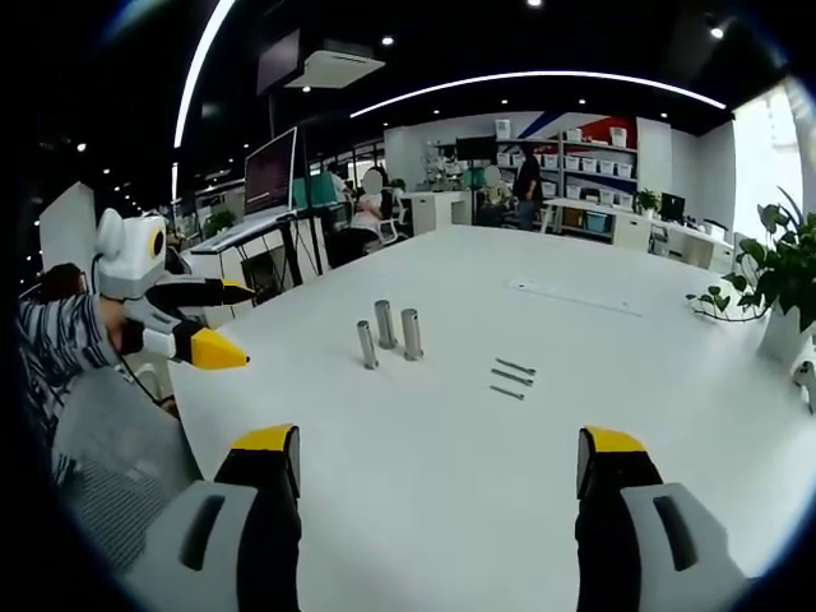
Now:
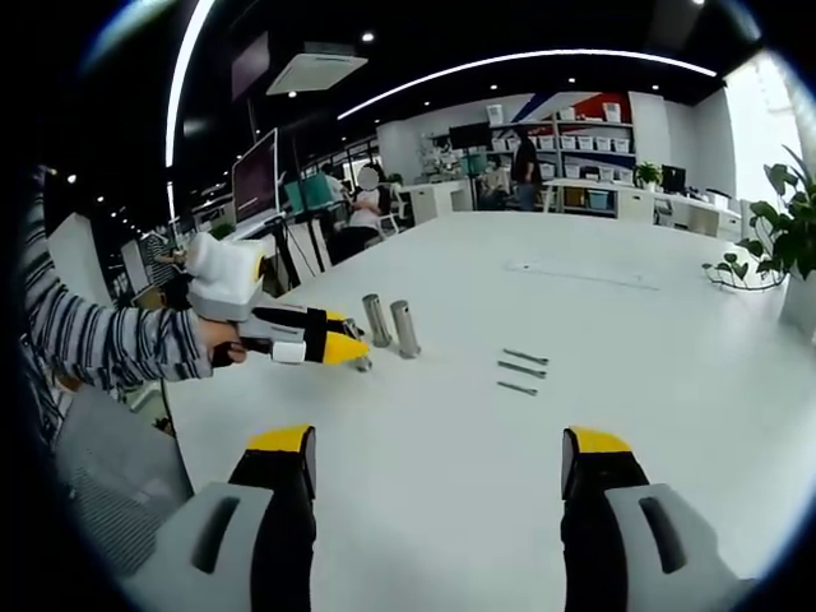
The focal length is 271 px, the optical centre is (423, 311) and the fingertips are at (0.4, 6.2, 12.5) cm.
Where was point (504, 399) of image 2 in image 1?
[495, 403]
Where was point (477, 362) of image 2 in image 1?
[472, 369]
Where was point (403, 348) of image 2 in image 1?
[408, 351]
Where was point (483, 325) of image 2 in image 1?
[480, 336]
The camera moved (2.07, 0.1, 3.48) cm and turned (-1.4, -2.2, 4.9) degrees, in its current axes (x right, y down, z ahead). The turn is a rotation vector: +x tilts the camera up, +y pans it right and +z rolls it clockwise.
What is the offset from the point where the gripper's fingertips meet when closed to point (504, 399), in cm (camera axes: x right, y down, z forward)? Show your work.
In image 1: (495, 403)
Lens distortion: too large to triangulate
Depth ≈ 22.5 cm
Right of the camera ≈ 7.2 cm
Down from the camera ≈ 7.8 cm
From the fingertips = (right, down, depth) - fingertips = (7.2, 7.8, 22.5) - (0.4, 6.2, 12.5) = (6.8, 1.6, 10.0) cm
Would closing now pinch that exact spot? no
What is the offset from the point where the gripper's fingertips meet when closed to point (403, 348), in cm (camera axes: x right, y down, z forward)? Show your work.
In image 1: (408, 351)
Lens distortion: small
Corrected for the turn = (408, 351) rotated by (1.4, 2.2, -4.9) degrees = (422, 345)
Disparity in x = 422 - 403 = 19 px
Pixels from centre = 422 - 423 = -1 px
Depth = (focal length · move right - pixels from centre · move ahead) / disparity = (271 · 2.07 - (-1) · 3.48) / 19 = (560.97 - (-3.48)) / 19 = 564.45 / 19 = 29.7 cm
Right of the camera = (x - centre x) · depth / focal length = (403 - 423) · 29.7 / 271 = -2.2 cm
Down from the camera = (y - centre y) · depth / focal length = (348 - 311) · 29.7 / 271 = 4.1 cm
From the fingertips = (right, down, depth) - fingertips = (-2.2, 4.1, 29.7) - (0.4, 6.2, 12.5) = (-2.6, -2.1, 17.2) cm
Would closing now pinch that exact spot? no
